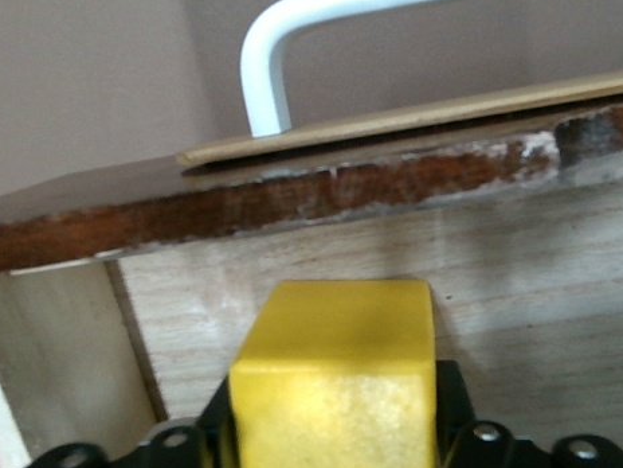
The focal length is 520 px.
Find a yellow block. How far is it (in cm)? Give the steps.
Pixel: (332, 374)
Edge pixels: (232, 398), (434, 398)
Size in the image = 434 - 232 = 202 px
True size: about 4.8 cm
Depth = focal length * true size / size in the image = 520 * 4.8 / 202 = 12.4 cm
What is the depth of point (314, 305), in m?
0.149
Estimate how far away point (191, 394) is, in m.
0.178
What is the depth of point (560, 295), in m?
0.162
